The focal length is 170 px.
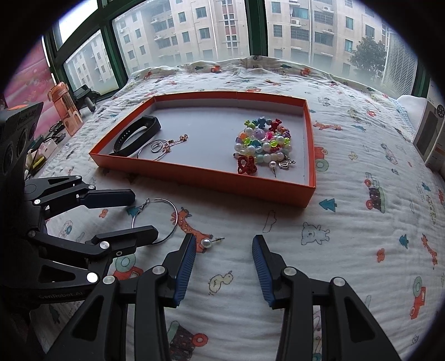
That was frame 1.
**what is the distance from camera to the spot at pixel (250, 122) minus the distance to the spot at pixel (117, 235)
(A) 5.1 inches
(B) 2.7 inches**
A

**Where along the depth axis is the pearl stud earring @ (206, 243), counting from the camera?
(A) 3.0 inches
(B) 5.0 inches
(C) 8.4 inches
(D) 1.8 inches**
B

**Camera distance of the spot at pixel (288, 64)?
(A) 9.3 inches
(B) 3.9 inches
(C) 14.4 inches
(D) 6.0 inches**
C

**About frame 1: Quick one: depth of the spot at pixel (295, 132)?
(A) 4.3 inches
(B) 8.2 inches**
B

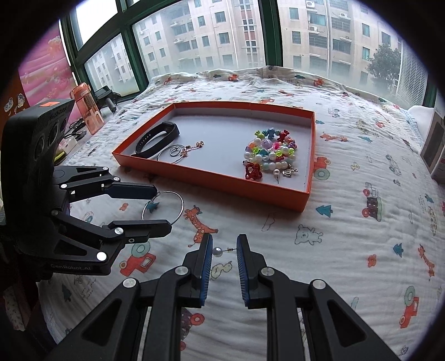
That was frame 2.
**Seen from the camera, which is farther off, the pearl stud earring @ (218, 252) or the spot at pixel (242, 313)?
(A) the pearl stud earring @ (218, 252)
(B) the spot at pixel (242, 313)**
A

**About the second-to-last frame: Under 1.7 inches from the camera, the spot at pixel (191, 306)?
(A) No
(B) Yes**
A

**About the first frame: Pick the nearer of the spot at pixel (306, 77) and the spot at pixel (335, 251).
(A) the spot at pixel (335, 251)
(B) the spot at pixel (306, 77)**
A

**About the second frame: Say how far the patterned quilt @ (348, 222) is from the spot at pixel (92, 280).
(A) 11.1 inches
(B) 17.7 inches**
A

